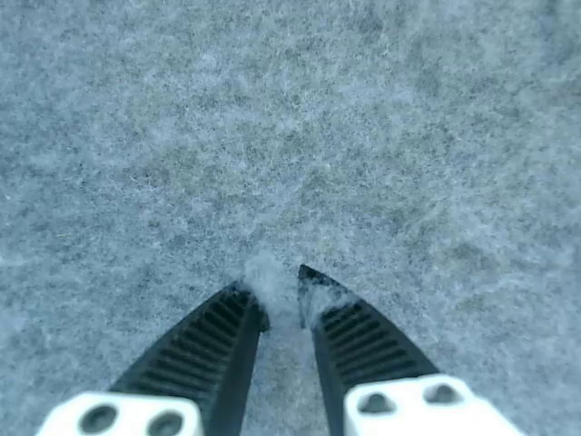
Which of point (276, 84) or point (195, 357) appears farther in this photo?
point (276, 84)

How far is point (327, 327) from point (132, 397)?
0.159 feet

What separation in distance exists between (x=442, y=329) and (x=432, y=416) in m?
0.064

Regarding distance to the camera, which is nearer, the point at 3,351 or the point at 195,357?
the point at 195,357

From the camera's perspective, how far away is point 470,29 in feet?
0.441

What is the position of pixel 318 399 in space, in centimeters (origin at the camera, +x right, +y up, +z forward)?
(0.9, -5.8, 13.2)

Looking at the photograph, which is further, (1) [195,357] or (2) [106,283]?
(2) [106,283]

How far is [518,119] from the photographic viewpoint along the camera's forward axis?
0.430 ft

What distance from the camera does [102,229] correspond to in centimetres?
14.2

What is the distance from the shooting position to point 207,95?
5.56 inches

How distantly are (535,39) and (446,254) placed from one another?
0.075 metres

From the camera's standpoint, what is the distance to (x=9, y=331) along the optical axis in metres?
0.143

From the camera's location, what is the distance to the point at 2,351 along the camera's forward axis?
0.142 metres

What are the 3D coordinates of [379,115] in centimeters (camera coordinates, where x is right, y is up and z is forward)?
(2.9, 3.4, 13.5)

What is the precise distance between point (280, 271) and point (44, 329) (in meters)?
0.084

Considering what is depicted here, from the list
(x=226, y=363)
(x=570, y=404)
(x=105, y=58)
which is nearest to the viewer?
(x=226, y=363)

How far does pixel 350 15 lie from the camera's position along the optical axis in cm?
13.8

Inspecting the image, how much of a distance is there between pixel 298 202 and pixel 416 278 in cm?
4.5

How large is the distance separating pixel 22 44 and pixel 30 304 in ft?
0.307

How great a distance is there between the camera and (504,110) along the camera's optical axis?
0.433 feet

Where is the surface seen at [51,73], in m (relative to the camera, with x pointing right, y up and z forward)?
(-0.085, 0.052, 0.147)

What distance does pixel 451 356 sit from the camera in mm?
129

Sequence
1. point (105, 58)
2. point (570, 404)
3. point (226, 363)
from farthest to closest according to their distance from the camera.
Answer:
point (105, 58) > point (570, 404) > point (226, 363)
